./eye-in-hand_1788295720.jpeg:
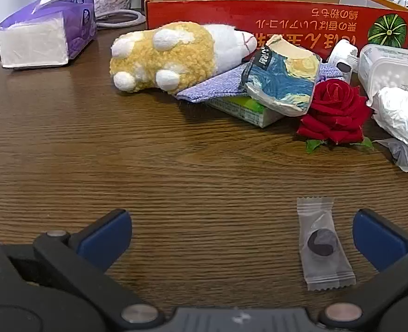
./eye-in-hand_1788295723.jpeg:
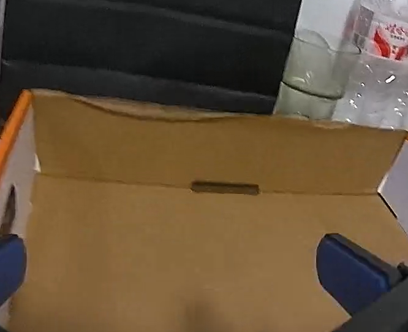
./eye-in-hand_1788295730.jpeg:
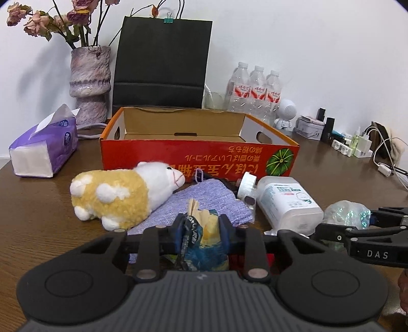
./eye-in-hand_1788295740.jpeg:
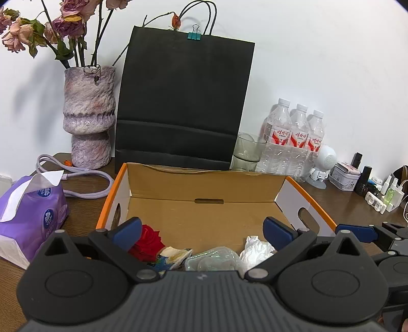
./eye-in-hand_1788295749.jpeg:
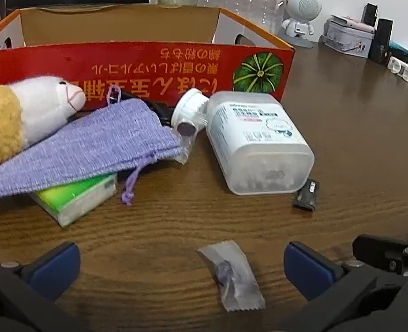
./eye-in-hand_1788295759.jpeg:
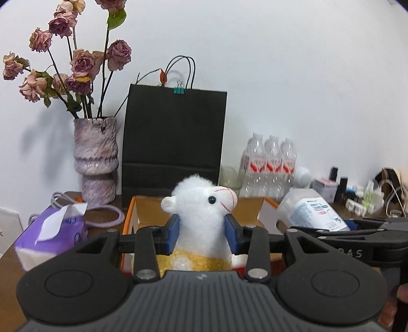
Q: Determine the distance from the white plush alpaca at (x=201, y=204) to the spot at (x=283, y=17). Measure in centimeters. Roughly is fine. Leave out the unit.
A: 77
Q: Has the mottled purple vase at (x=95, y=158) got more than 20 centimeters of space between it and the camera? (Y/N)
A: Y
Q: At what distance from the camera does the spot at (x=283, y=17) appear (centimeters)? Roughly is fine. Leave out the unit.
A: 50
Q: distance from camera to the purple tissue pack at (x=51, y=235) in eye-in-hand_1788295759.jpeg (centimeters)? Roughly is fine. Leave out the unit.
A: 20
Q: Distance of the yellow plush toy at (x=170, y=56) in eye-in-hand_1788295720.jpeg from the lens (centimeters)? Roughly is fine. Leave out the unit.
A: 26
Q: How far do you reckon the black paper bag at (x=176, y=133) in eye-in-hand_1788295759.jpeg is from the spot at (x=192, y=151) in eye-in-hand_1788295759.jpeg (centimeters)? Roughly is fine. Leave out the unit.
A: 6
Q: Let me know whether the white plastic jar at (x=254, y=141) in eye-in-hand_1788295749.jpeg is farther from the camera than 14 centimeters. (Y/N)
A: Y
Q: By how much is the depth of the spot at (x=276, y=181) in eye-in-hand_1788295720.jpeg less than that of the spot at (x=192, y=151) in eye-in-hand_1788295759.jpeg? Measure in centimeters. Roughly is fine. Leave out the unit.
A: 27
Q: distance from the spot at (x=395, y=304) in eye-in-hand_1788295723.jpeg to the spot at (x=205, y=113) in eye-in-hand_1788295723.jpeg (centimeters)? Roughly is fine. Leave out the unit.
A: 27
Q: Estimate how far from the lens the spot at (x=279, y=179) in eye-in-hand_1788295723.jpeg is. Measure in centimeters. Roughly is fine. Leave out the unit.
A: 38
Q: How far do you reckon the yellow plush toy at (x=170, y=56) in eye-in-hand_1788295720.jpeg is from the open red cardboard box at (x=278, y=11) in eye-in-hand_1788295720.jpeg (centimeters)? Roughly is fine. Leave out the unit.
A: 15
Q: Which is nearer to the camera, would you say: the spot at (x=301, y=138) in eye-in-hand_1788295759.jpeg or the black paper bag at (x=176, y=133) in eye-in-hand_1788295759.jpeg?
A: black paper bag at (x=176, y=133) in eye-in-hand_1788295759.jpeg
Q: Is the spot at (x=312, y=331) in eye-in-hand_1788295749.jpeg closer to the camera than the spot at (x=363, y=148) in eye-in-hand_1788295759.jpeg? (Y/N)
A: Y
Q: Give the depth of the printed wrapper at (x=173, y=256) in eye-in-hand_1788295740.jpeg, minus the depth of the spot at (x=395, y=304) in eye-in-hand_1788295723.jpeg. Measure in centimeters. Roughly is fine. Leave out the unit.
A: 13
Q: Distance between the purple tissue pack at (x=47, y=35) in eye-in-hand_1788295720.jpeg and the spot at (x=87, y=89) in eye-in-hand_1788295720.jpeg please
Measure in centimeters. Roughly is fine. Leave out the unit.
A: 11
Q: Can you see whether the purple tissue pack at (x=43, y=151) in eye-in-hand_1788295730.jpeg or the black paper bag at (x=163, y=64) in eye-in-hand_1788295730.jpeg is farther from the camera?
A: black paper bag
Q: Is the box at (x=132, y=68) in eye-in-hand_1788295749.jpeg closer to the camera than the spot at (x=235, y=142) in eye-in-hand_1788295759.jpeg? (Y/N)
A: Y
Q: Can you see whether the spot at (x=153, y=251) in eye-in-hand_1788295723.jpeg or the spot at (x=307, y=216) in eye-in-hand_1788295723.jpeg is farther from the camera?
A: spot at (x=307, y=216) in eye-in-hand_1788295723.jpeg
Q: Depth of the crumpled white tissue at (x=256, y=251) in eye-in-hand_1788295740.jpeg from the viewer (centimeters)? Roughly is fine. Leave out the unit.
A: 23
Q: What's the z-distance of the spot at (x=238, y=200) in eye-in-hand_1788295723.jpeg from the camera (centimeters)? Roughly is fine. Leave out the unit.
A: 37
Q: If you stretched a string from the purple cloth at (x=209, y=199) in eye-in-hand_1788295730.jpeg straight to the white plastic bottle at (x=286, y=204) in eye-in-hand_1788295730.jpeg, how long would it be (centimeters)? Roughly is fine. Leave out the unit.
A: 9
